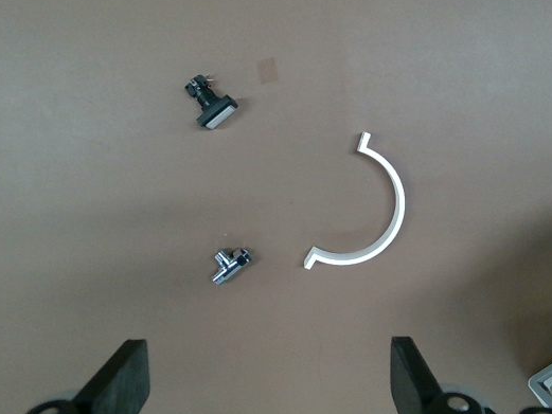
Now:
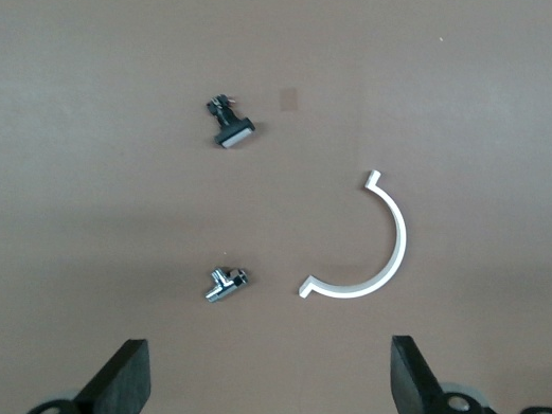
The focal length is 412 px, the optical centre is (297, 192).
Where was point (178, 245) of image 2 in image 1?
[178, 232]
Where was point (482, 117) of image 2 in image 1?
[470, 62]
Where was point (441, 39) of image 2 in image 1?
out of view
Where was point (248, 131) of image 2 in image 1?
[231, 109]
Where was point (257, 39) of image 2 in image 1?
[227, 12]
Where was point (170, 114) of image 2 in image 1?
[150, 102]
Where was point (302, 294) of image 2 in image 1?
[307, 266]
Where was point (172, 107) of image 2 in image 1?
[151, 94]
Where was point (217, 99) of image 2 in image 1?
[195, 80]
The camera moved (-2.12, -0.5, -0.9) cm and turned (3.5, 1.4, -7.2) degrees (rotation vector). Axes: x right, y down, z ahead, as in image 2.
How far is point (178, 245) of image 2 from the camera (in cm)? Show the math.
Same point in image 1: (178, 232)
Lens distortion: small
Corrected for the turn = (178, 232) rotated by (-3.5, -1.4, 7.2) degrees = (160, 242)
Disparity in x = 160 − 178 = -18 px
Pixels from centre = 160 − 297 = -137 px
Depth = (focal length × move right − pixels from centre × move ahead) ÷ disparity = (412 × (-2.12) − (-137) × (-0.9)) ÷ (-18) = (-873.44 − 123.3) ÷ (-18) = -996.74 ÷ (-18) = 55.4 cm
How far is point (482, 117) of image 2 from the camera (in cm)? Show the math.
Same point in image 1: (470, 62)
Lens distortion: small
Corrected for the turn = (470, 62) rotated by (-3.5, -1.4, 7.2) degrees = (469, 112)
Disparity in x = 469 − 482 = -13 px
Pixels from centre = 469 − 297 = 172 px
Depth = (focal length × move right − pixels from centre × move ahead) ÷ disparity = (412 × (-2.12) − 172 × (-0.9)) ÷ (-13) = (-873.44 − (-154.8)) ÷ (-13) = -718.64 ÷ (-13) = 55.3 cm
